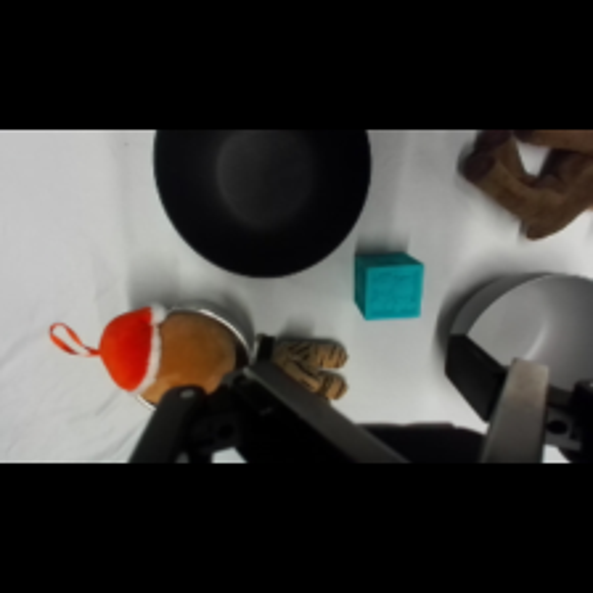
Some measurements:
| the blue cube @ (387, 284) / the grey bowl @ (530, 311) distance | 20.0 centimeters. |
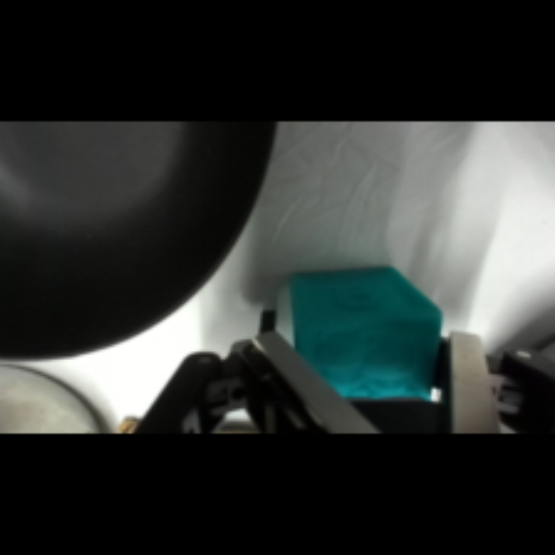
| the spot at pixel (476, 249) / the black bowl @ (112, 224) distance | 18.0 centimeters. |
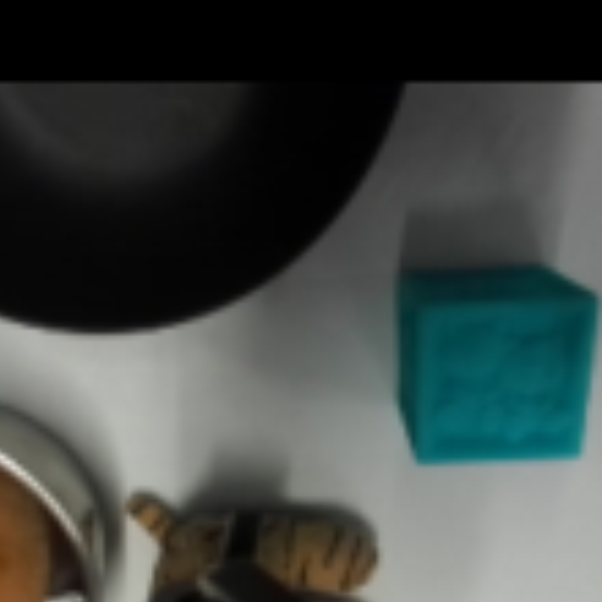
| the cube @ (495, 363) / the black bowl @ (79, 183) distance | 15.4 centimeters. |
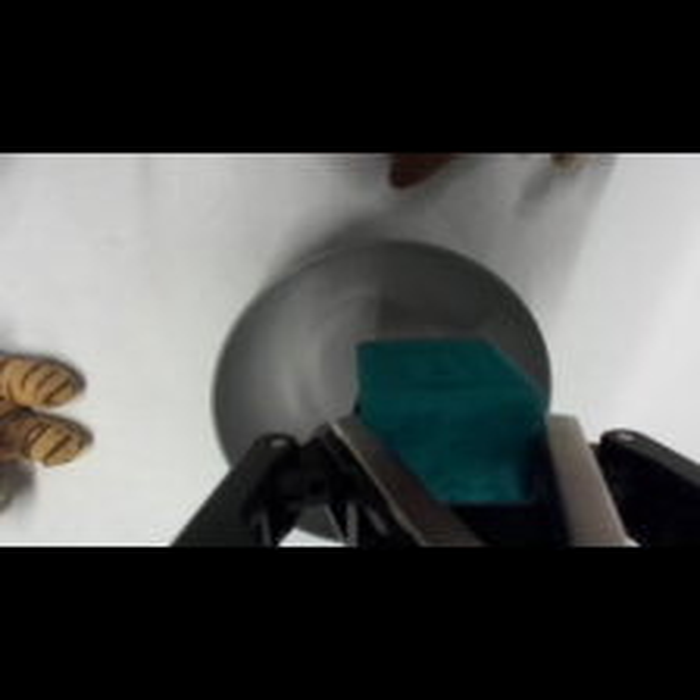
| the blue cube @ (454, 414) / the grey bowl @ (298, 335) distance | 13.5 centimeters. |
